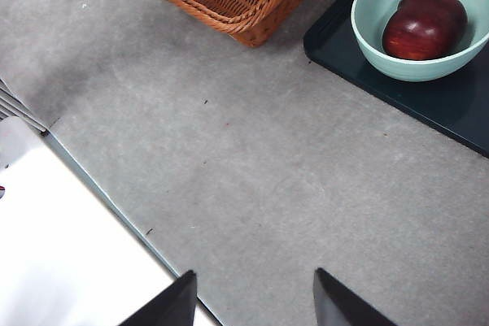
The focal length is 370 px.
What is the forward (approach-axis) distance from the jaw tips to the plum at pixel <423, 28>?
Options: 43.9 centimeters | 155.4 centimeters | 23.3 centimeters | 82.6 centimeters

23.3 centimeters

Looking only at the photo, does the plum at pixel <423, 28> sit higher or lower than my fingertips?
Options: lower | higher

higher

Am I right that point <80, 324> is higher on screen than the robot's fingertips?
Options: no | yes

no

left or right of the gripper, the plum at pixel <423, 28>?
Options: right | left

right

